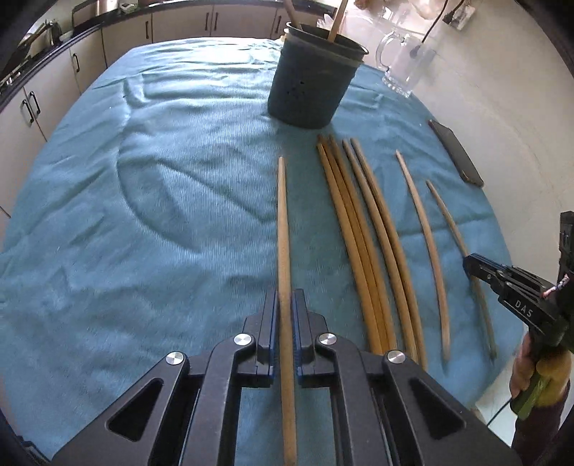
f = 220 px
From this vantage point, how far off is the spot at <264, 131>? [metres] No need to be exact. Around 0.19 metres.
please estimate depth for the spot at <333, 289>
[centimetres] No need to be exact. Estimated at 14 centimetres.
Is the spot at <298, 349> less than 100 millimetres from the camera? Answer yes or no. Yes.
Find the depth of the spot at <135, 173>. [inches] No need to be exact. I'd say 6 inches.
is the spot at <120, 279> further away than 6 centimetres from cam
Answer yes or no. Yes.
